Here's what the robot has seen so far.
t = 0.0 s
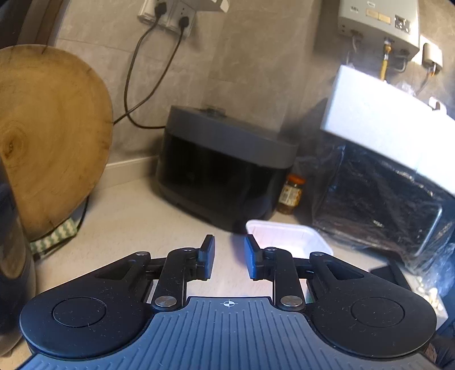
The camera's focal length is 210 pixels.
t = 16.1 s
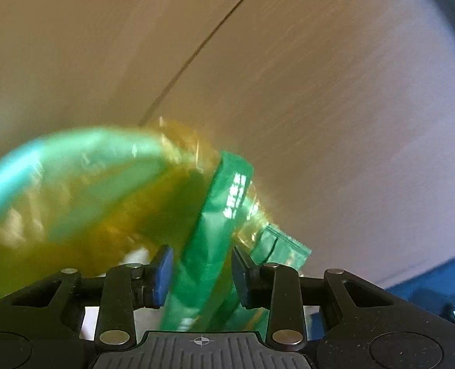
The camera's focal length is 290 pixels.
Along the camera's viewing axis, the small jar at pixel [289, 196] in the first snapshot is 605 mm out.
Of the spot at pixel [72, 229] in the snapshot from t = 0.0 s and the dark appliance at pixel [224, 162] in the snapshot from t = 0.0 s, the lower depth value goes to the spot at pixel [72, 229] in the snapshot from t = 0.0 s.
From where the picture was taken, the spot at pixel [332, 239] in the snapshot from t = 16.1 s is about 307 mm away.
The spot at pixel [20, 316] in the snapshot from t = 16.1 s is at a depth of 56 mm.
